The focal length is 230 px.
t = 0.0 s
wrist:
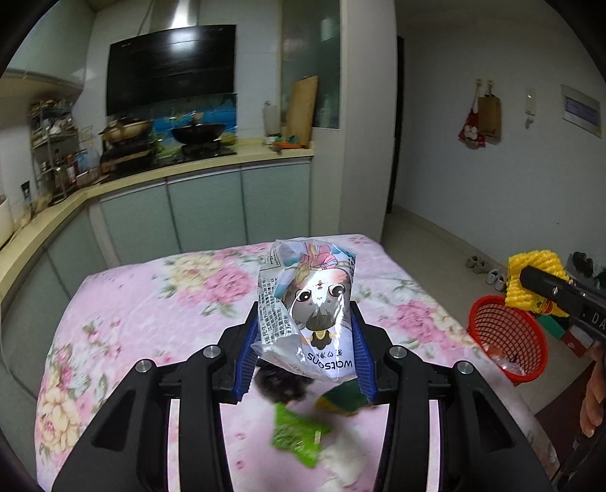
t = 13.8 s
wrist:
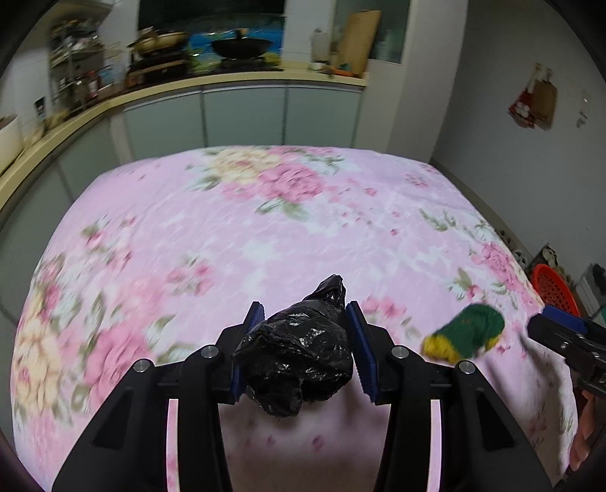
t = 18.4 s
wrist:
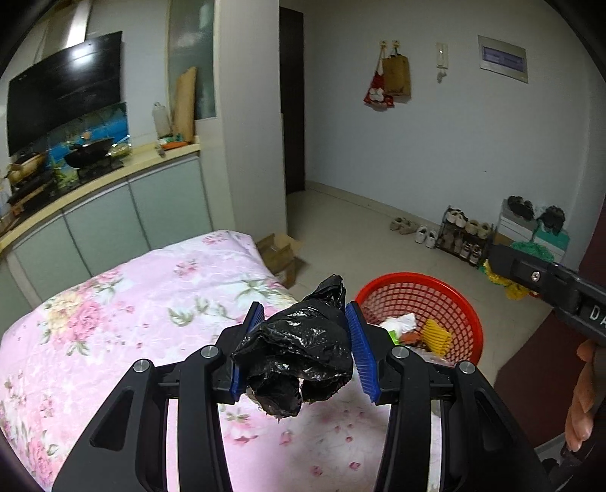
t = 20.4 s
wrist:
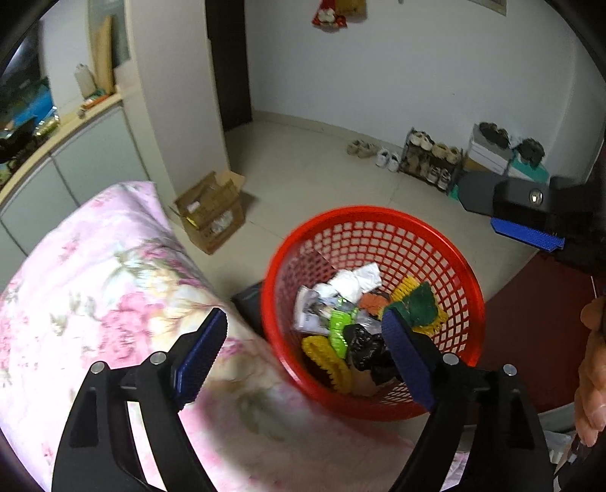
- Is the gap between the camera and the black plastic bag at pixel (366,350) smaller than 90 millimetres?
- nope
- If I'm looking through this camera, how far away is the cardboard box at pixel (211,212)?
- about 929 millimetres
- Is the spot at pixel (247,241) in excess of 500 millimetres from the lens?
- yep
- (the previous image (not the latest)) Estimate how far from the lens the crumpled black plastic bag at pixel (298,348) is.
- about 79 millimetres
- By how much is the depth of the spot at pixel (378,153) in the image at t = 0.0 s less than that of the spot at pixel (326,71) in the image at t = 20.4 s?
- 396 millimetres
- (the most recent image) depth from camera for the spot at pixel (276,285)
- about 190 millimetres
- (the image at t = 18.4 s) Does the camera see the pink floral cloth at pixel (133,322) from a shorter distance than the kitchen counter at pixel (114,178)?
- yep
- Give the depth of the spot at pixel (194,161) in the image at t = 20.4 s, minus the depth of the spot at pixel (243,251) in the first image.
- 445 millimetres
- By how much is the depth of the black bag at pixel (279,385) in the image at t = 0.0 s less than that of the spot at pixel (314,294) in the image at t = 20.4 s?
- 45 millimetres
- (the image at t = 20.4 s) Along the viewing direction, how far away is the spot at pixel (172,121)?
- about 686 millimetres
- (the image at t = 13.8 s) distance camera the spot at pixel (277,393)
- about 82 millimetres
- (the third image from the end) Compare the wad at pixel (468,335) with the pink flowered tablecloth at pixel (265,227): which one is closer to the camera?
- the wad
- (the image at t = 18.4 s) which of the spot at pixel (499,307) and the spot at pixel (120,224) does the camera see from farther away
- the spot at pixel (499,307)
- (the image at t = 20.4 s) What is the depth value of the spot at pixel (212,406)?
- about 109 millimetres
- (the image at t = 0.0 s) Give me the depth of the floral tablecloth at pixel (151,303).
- about 310 millimetres
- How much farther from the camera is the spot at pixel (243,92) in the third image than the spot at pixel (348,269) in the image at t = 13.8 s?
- 574 millimetres
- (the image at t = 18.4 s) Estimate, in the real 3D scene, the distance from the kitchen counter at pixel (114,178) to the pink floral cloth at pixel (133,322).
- about 884 millimetres
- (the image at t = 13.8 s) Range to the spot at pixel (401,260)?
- about 217 millimetres
